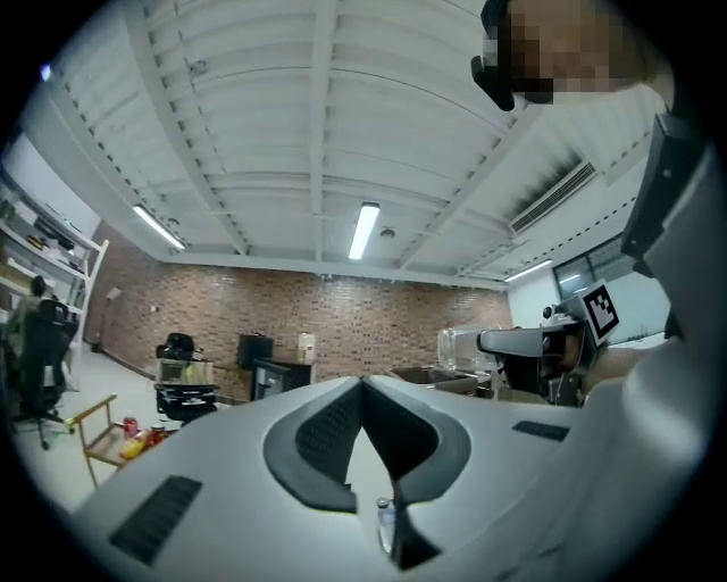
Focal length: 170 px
**From the camera's viewpoint, is pixel x=398, y=142 closer in than pixel x=515, y=317?**
yep

**Distance of pixel x=376, y=190 relative to pixel x=299, y=229 in m? Just the number.**
1.79

**Please compute the straight-line distance between pixel x=515, y=317 and pixel x=398, y=142. (Unit: m) Just the number.**
6.69

**In three-dimensional space, how far apart are pixel x=415, y=136 and pixel x=343, y=242 in m? Just the number.**
2.60

